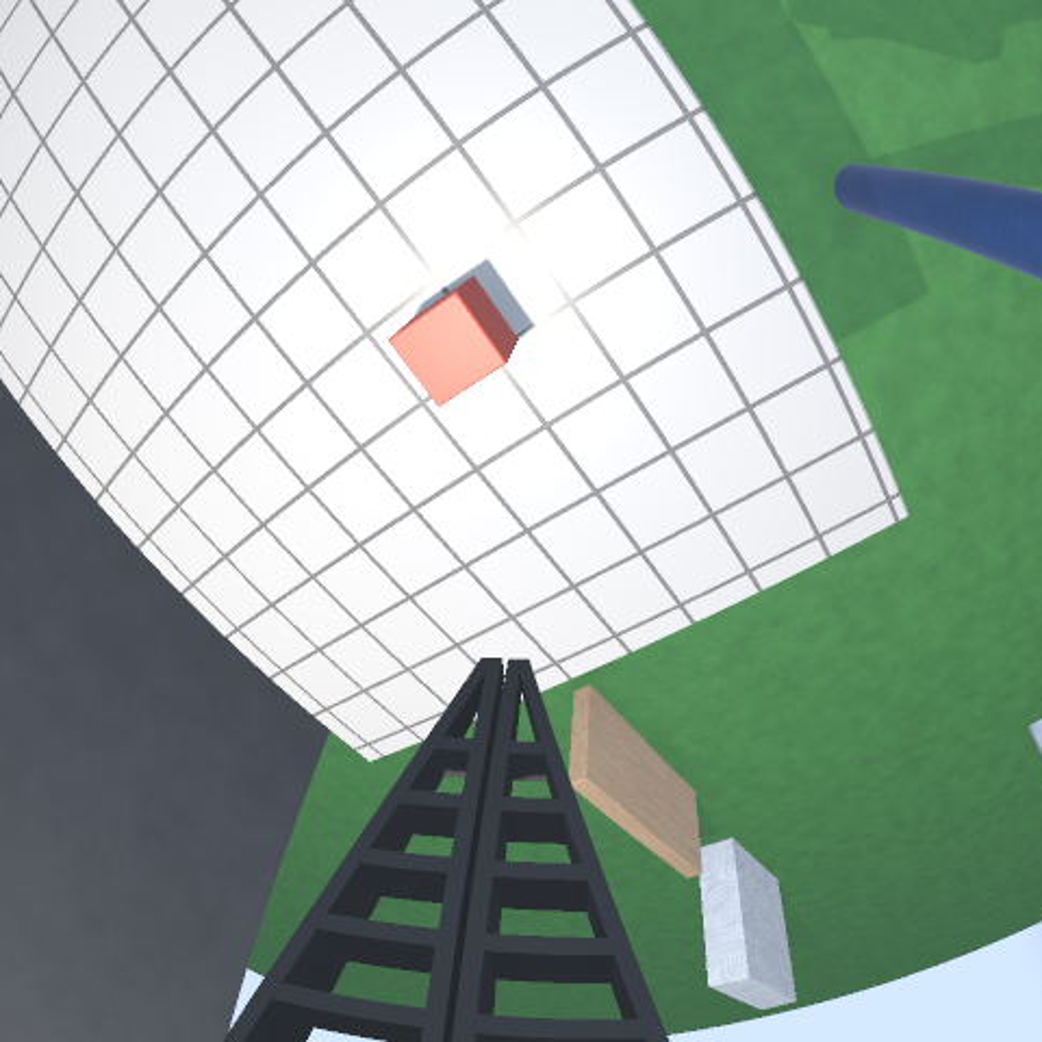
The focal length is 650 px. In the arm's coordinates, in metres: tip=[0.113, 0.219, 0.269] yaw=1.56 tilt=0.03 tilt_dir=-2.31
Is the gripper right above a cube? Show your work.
Cube: at (454, 341)
Going straight down, the gripper lands at: (583, 287)
Gap right in the picture ≈ -0.070 m
Gap up in the picture ≈ -0.021 m
Picture right, in the arm's axes = (cos(yaw), sin(yaw)) = (cos(1.56), sin(1.56)) = (0.011, 1.000)
Picture up, in the arm's axes = (-sin(yaw), cos(yaw)) = (-1.000, 0.011)
Move = gap right · picture right + gap up · picture up = -0.070 · (0.011, 1.000) + (-0.021) · (-1.000, 0.011) = (0.020, -0.070) m
Goal = tip + move = (0.113, 0.219) + (0.020, -0.070) = (0.133, 0.149) m
Distance to move = √(0.020² + (-0.070)²) = 0.073 m
Lined up (within 0.02 m)? 0.073 ≥ 0.02, so no
